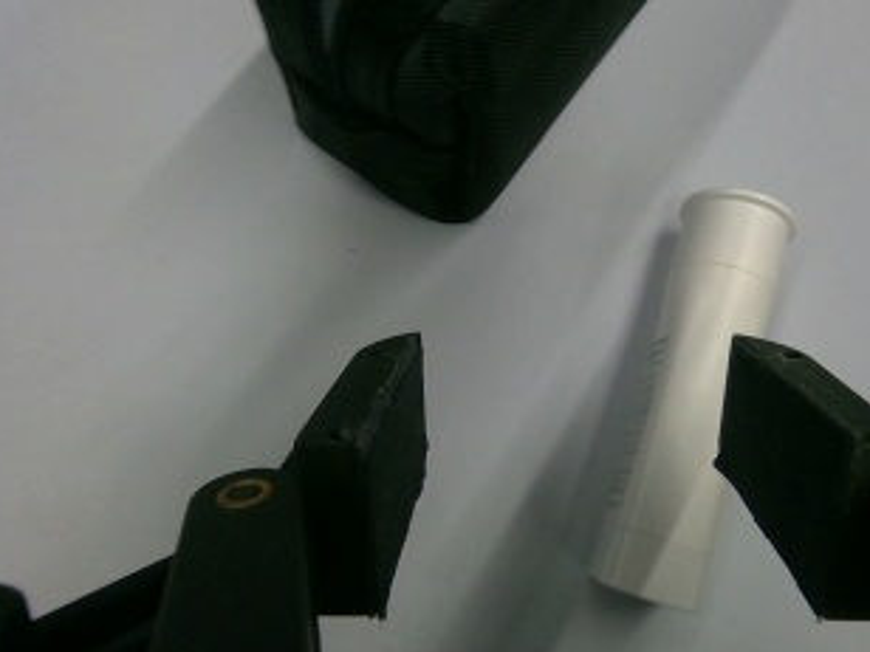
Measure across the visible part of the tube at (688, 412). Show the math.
Actual span: about 8.9 cm
Opposite edges: (642, 596), (745, 191)
Apparent span = sqrt((745 - 642)^2 + (596 - 191)^2) = 418 px
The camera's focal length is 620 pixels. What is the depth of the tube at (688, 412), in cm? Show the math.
Depth = focal length * actual span / apparent span = 620 * 8.9 / 418 = 13.2 cm
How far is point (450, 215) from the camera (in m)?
0.151
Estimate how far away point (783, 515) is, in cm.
7.9
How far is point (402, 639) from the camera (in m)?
0.132
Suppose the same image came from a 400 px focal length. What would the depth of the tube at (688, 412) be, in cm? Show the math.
Depth = focal length * actual span / apparent span = 400 * 8.9 / 418 = 8.5 cm
